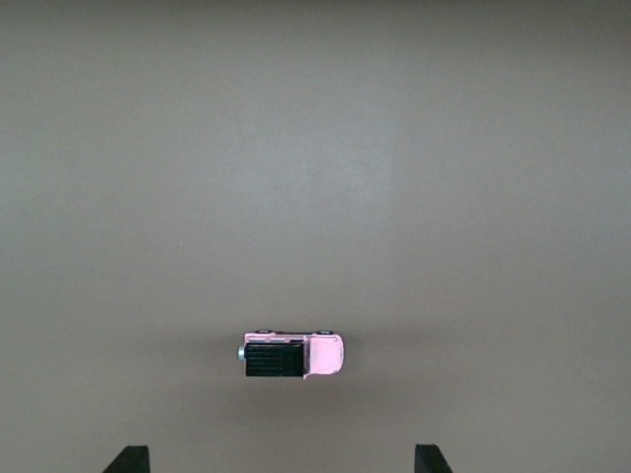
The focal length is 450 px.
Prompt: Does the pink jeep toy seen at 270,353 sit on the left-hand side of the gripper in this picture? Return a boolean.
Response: true

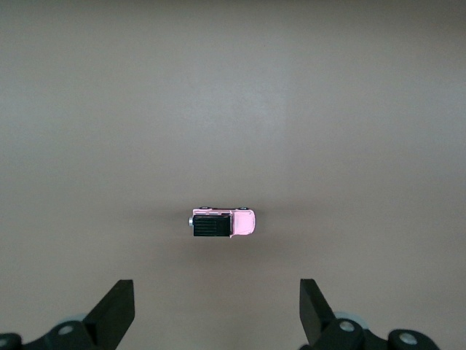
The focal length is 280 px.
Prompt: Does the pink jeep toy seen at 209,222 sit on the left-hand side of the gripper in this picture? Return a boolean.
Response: true

